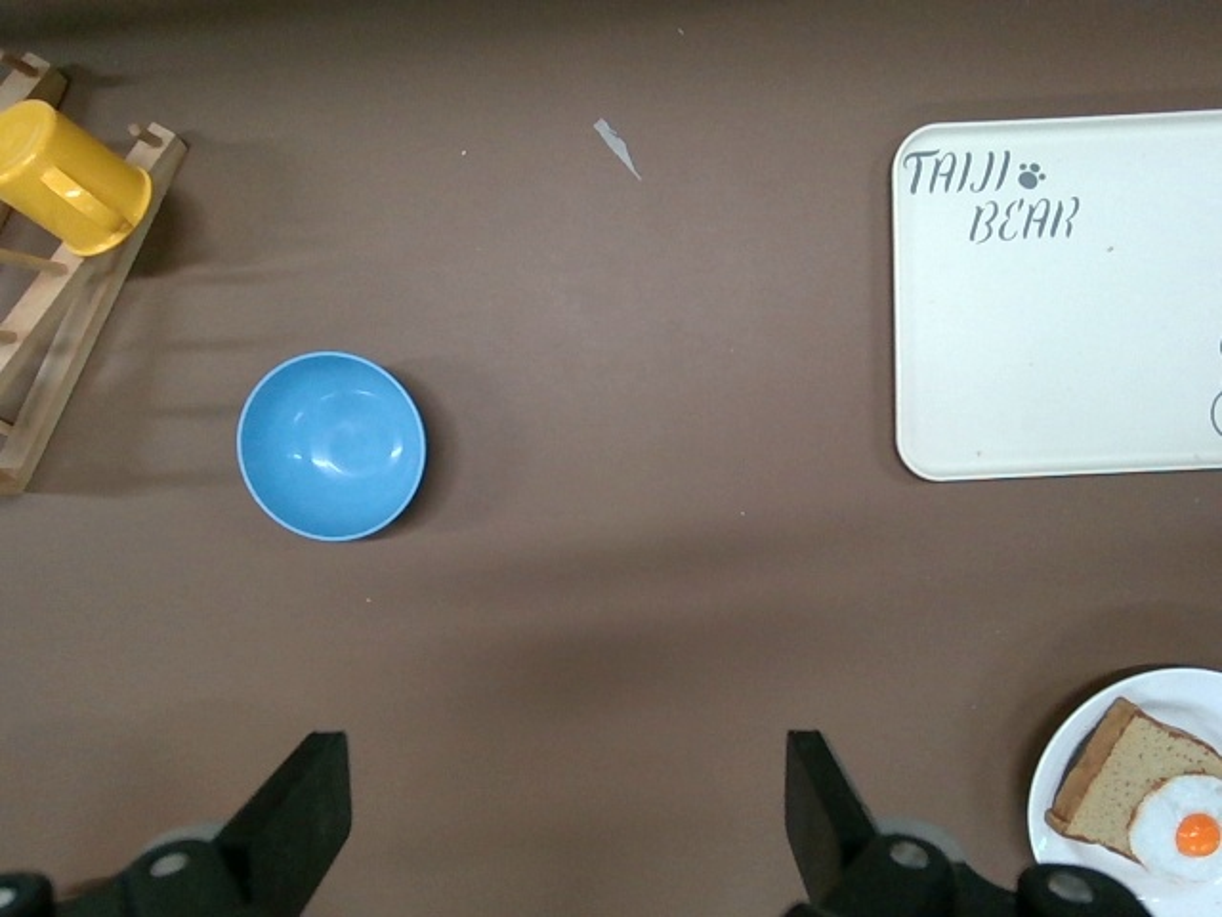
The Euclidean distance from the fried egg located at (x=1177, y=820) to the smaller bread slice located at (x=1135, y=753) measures 63 mm.
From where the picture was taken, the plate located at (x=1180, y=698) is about 560 mm away.
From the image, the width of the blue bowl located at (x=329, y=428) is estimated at 130 mm.
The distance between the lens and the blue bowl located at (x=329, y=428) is 558 mm.
